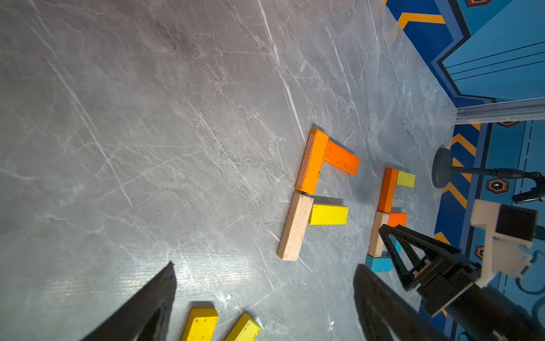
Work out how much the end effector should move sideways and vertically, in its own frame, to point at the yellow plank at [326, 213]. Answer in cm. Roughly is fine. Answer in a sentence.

It's 10 cm to the right and 11 cm down in the gripper's frame.

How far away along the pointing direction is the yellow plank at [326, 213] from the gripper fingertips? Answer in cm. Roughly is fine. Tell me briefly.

18 cm or so.

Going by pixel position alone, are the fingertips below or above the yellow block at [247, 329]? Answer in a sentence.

In the image, the fingertips are above the yellow block at [247, 329].

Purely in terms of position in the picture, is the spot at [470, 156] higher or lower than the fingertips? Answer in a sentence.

In the picture, the spot at [470, 156] appears higher than the fingertips.

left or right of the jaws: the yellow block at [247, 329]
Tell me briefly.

Left, judging by the image.

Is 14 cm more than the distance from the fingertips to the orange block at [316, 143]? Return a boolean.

False

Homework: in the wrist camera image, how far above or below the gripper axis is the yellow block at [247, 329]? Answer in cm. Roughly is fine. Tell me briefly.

Looks like 19 cm down.

